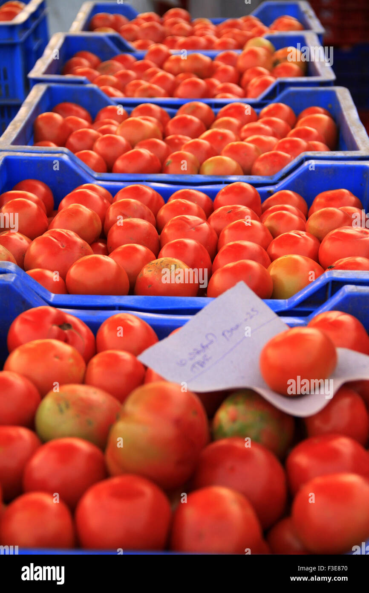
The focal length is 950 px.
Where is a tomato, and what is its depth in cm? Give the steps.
Position in the image: (159, 433)
Opposite edges: (134, 472), (185, 392)
Size in the image = sqrt((185 - 134)^2 + (472 - 392)^2) = 95 px
Real size ≈ 8.0 cm
Distance from the camera = focal length * real size / size in the image = 950 * 8.0 / 95 = 80.0 cm
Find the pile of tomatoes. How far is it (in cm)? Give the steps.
Position in the image: (188, 137)
Opposite edges: (33, 137), (337, 139)
Size in the image = sqrt((337 - 33)^2 + (139 - 137)^2) = 304 px
Real size ≈ 43.6 cm
Distance from the camera = focal length * real size / size in the image = 950 * 43.6 / 304 = 136.2 cm
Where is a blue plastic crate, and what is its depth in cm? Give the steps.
Position in the image: (118, 45)
Opposite edges: (40, 57), (332, 69)
Size in the image = sqrt((332 - 40)^2 + (69 - 57)^2) = 292 px
Real size ≈ 50.9 cm
Distance from the camera = focal length * real size / size in the image = 950 * 50.9 / 292 = 165.6 cm
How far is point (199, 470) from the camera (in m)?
0.81
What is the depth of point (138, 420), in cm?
79.5
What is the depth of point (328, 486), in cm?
78.3
